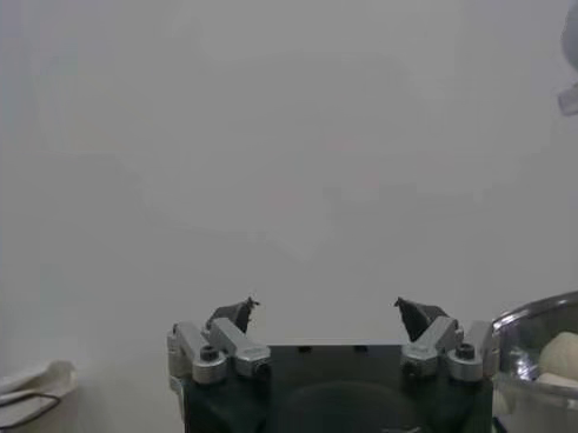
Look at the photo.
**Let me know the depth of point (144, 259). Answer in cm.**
Its depth is about 71.9 cm.

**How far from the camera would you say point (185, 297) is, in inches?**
Maybe 27.9 in.

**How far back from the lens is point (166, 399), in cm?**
70.8 cm or so.

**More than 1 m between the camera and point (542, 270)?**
no

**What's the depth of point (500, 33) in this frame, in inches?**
Roughly 26.5 in.

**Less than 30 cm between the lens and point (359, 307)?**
no

